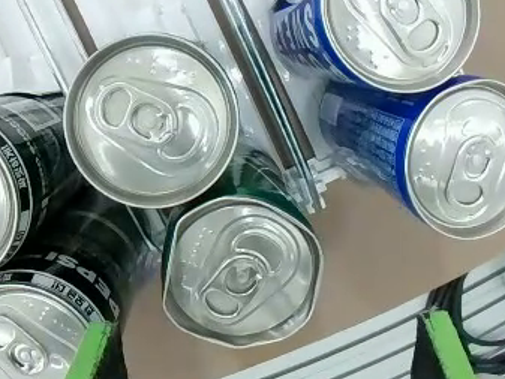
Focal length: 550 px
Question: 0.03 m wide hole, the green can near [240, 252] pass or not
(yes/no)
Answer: no

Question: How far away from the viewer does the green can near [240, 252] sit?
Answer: approximately 0.161 m

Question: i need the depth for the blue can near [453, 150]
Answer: approximately 0.153 m

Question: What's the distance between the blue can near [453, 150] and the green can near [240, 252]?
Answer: approximately 0.073 m

